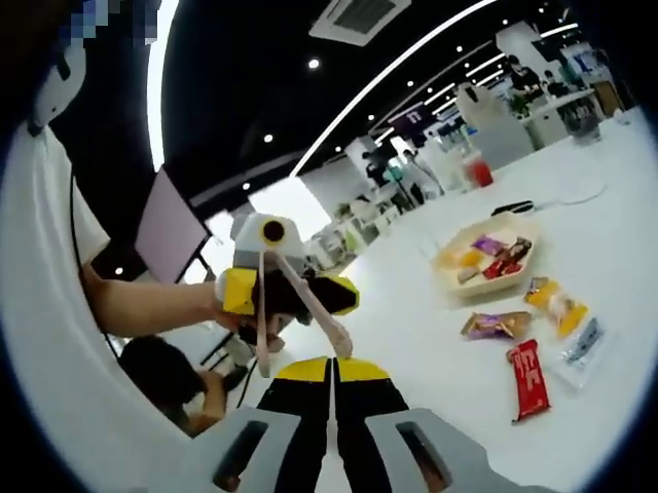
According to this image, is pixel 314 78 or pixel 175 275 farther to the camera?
pixel 314 78

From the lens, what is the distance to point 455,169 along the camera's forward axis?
0.697 metres

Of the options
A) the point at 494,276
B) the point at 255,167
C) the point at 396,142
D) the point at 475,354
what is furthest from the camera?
the point at 255,167

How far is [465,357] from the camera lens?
7.62 inches

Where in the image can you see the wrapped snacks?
(535,381)

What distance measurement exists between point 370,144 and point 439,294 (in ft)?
18.232

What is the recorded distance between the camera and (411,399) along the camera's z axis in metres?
0.193

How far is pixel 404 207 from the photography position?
12.920 ft

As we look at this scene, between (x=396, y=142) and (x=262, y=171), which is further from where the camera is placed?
(x=262, y=171)

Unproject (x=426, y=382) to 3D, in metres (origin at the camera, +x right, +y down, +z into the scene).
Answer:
(0.106, 0.146, 0.202)

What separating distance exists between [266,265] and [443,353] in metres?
0.230

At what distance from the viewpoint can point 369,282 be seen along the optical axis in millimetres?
609

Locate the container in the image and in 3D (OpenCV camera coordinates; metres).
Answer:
(488,257), at (0.262, 0.004, 0.300)

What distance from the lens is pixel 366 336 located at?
0.374 meters

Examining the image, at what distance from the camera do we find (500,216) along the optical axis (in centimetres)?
32.7

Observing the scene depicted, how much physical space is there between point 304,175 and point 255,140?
2207mm

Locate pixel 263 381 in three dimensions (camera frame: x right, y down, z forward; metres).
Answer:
(-0.165, 0.301, 0.435)

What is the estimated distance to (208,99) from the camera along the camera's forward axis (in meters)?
1.740

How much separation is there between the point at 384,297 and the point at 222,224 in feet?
15.773
